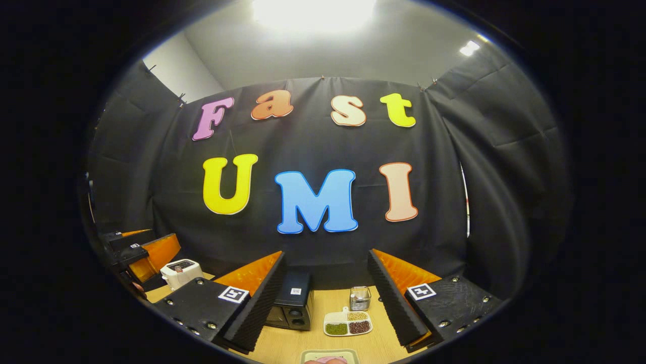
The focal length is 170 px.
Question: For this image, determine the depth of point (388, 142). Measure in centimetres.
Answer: It's 73.9 cm away.

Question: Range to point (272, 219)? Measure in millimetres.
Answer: About 664 mm from the camera.

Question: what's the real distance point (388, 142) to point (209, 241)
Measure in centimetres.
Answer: ~106.0 cm

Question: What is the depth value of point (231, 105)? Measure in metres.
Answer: The depth is 0.726 m.

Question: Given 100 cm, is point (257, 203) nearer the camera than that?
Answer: yes

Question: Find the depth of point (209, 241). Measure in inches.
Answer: It's about 24.0 in away.

